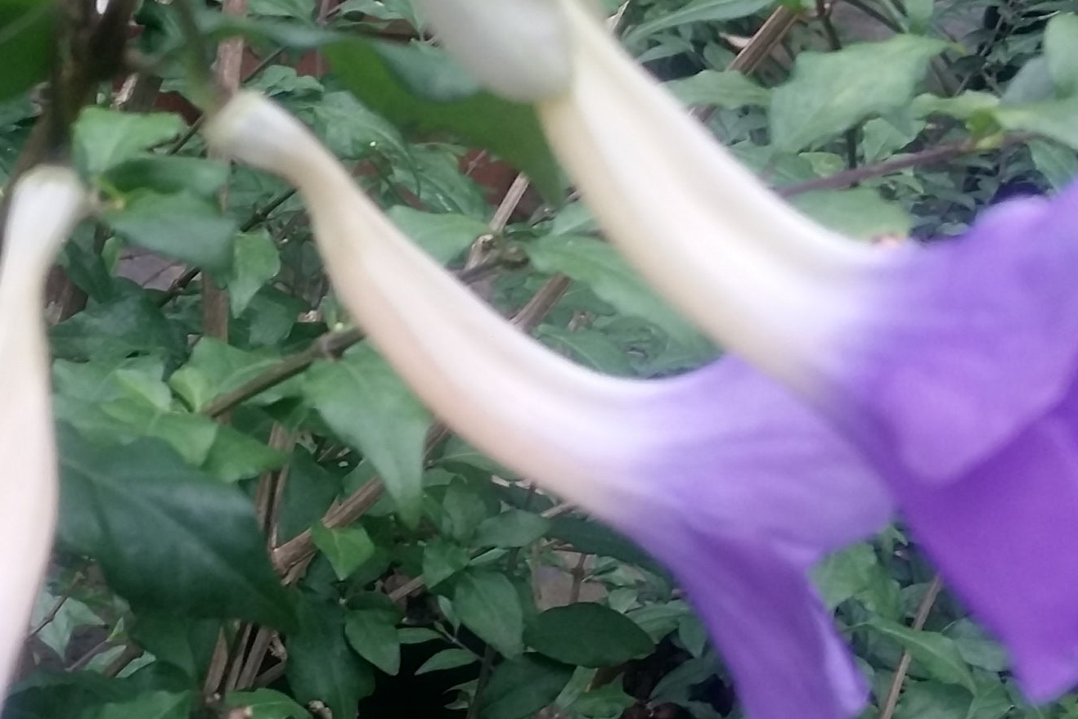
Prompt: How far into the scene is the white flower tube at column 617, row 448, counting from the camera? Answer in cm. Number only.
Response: 15.0

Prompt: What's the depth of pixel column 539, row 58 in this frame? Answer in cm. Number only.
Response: 14.6

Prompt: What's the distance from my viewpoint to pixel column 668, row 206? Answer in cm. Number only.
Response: 14.7

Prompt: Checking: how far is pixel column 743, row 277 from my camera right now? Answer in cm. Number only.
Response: 14.5

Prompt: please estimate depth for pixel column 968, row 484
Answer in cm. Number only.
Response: 13.1

